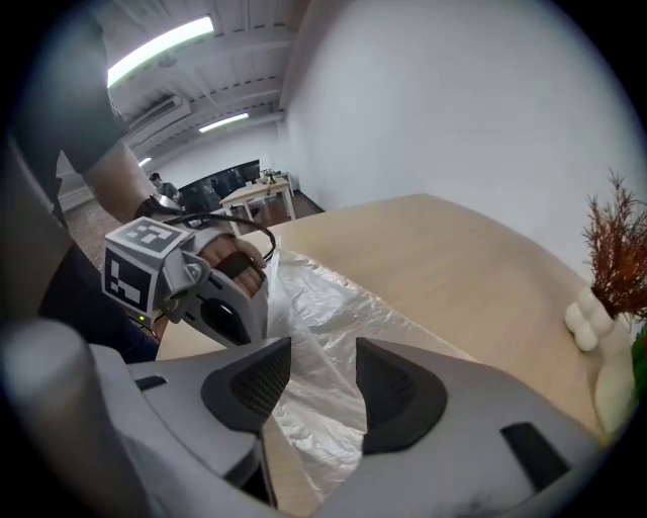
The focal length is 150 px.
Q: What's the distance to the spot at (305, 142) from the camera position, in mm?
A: The spot at (305, 142) is at a depth of 2305 mm.
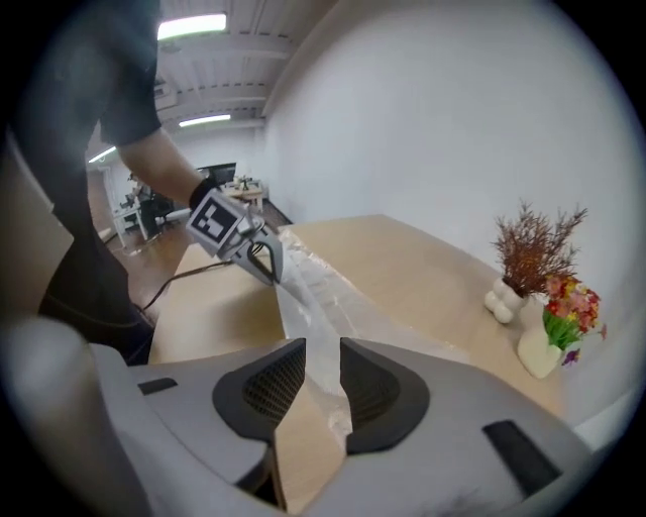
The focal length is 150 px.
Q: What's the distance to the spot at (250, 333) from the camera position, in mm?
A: The spot at (250, 333) is at a depth of 228 mm.
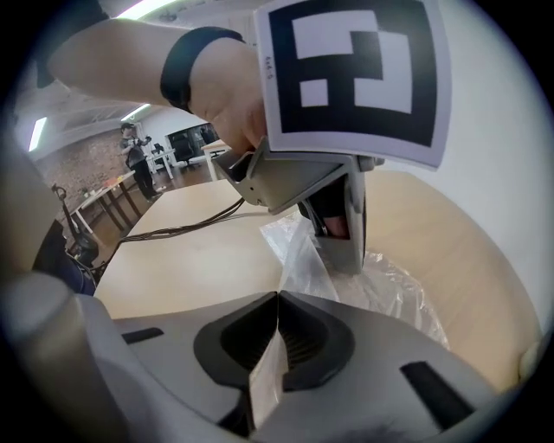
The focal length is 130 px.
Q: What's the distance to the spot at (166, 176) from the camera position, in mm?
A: The spot at (166, 176) is at a depth of 2991 mm.
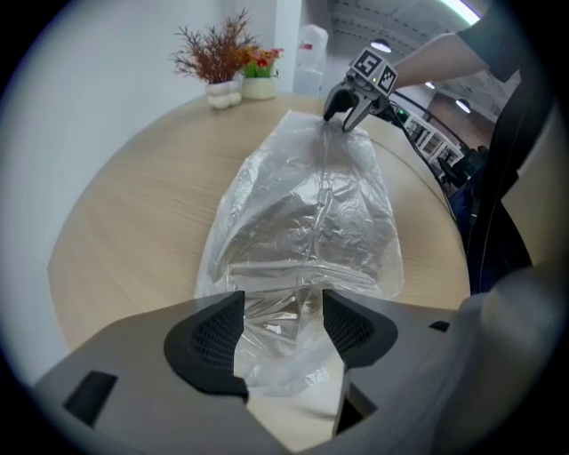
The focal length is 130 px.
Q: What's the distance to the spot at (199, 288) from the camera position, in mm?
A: The spot at (199, 288) is at a depth of 109 mm.
